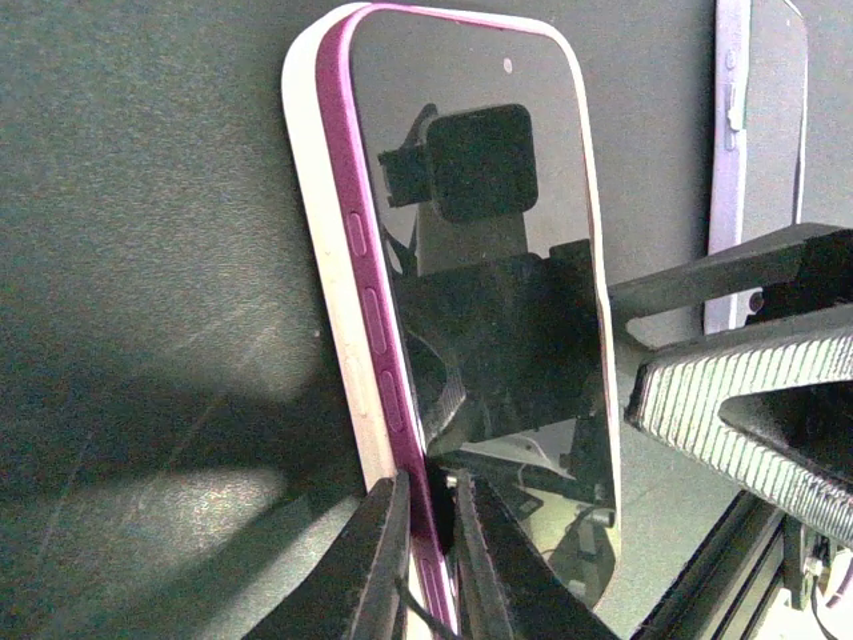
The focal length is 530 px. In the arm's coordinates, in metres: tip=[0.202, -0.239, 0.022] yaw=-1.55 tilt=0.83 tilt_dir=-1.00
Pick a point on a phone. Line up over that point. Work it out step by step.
Phone: at (455, 220)
Going straight down, the gripper lands at: (431, 505)
Error right in the picture: about 0.003 m
Error up in the picture: about 0.052 m
Picture right, in the arm's axes = (cos(yaw), sin(yaw)) = (cos(-1.55), sin(-1.55)) = (0.021, -1.000)
Picture up, in the arm's axes = (-sin(yaw), cos(yaw)) = (1.000, 0.021)
Move = error right * picture right + error up * picture up = 0.003 * (0.021, -1.000) + 0.052 * (1.000, 0.021) = (0.052, -0.002) m
Target = tip + move = (0.202, -0.239) + (0.052, -0.002) = (0.254, -0.241) m
Length of the move = sqrt(0.052^2 + (-0.002)^2) = 0.052 m
Lined up before the move (within 0.02 m)? 0.052 >= 0.02, so no
